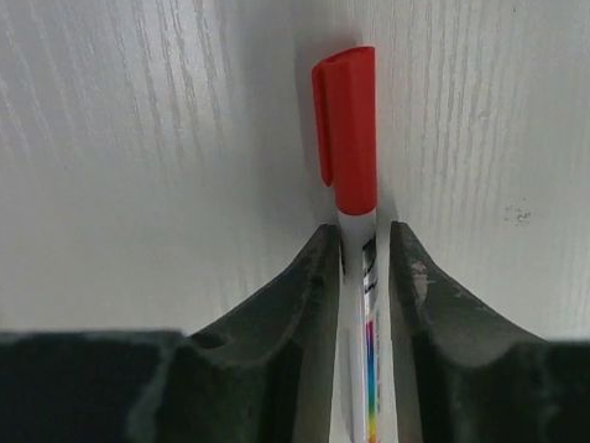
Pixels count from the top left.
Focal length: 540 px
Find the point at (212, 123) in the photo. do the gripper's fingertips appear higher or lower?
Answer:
lower
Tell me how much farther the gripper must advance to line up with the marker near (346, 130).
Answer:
8 mm
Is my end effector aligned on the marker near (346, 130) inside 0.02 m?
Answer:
no
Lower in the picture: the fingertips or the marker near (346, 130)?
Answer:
the fingertips
